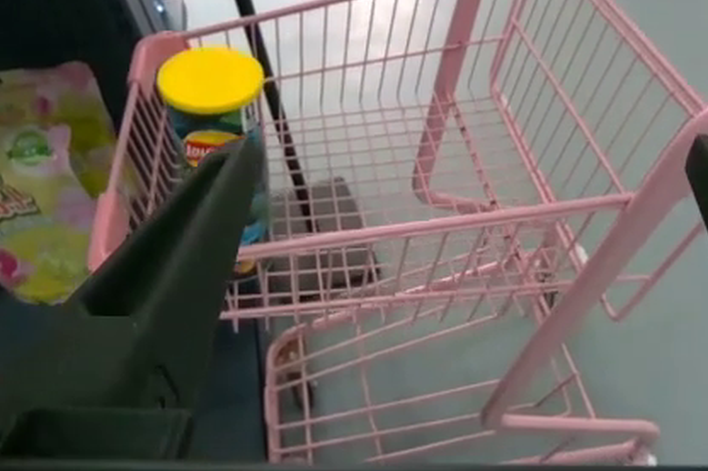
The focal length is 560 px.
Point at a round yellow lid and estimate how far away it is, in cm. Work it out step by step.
Location: (211, 77)
Endpoints: (157, 80), (262, 80)
Size in pixels = 262 - 157 = 105 px
True size ≈ 6.8 cm
Distance from the camera = focal length * true size / size in pixels = 560 * 6.8 / 105 = 36.3 cm
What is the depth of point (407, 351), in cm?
103.2
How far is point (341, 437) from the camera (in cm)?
91.0
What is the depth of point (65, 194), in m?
0.535
